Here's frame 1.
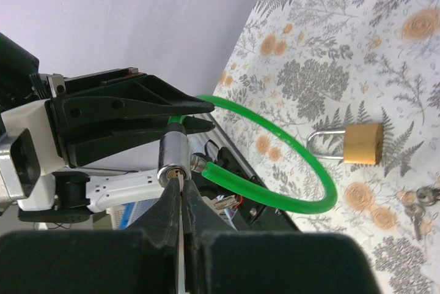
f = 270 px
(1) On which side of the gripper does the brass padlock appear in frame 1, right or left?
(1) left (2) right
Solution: 2
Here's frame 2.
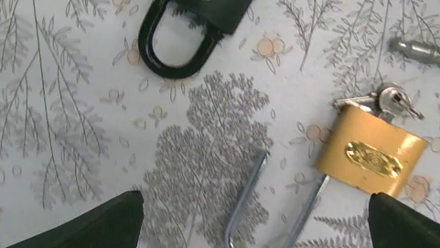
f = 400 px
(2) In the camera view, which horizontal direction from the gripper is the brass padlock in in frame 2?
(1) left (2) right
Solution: 2
